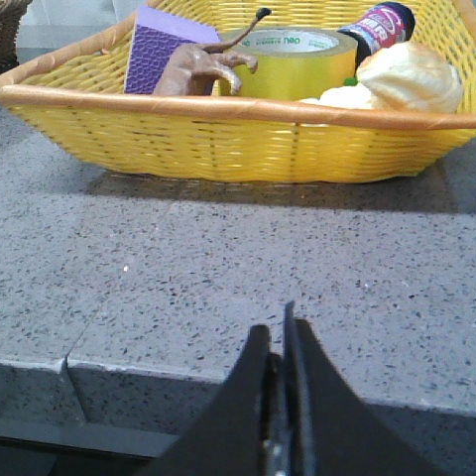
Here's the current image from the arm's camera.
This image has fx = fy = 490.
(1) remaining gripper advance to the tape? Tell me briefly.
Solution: Something like 10.5 in.
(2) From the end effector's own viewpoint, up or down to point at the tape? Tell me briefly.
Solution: Direction: up.
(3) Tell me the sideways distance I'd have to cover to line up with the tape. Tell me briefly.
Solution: 0.7 in right.
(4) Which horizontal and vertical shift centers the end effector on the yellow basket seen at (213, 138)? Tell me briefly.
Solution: Approximately 1.4 in left and 0.9 in up.
